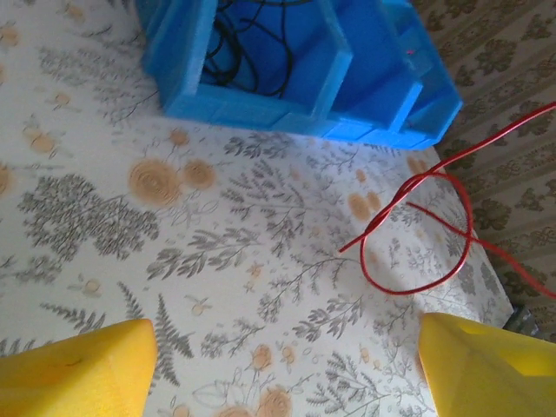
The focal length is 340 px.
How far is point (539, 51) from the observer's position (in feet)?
1.99

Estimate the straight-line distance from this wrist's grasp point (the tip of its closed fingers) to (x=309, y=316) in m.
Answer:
0.23

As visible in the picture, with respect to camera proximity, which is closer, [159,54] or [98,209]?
[98,209]

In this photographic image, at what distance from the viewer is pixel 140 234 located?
9.63 inches

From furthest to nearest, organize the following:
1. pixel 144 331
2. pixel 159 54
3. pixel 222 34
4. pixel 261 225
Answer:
pixel 222 34
pixel 261 225
pixel 159 54
pixel 144 331

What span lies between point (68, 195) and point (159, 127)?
0.10m

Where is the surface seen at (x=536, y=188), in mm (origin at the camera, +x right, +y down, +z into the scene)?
(483, -38, 633)

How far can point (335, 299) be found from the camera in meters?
0.34

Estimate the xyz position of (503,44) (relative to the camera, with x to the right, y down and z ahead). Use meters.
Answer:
(0.428, -0.316, 0.644)

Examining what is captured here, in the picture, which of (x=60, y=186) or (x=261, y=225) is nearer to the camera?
(x=60, y=186)

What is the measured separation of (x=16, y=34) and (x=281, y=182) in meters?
0.25

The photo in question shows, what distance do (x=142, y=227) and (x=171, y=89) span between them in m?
0.11

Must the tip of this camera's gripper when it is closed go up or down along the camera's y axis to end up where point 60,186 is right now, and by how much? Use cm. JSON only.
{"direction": "up", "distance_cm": 5.0}

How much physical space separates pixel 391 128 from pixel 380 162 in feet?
0.27

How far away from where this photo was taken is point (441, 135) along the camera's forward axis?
546 mm

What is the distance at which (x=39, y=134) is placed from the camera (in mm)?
228

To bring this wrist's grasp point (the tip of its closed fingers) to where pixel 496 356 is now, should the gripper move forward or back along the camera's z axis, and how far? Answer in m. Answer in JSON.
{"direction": "back", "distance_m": 0.026}

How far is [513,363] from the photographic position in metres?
0.07

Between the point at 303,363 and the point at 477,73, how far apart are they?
680 millimetres

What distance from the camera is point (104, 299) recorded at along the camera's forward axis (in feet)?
0.70

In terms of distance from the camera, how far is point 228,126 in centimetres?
31.5

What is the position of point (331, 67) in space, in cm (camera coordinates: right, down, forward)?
(4.8, -13.5, 32.0)

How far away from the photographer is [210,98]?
0.870 ft

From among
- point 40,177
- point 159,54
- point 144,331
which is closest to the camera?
point 144,331

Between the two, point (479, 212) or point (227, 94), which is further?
point (479, 212)

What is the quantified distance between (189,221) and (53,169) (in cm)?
10.0

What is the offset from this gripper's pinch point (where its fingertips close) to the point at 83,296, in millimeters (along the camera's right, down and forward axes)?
(-124, 20, 114)
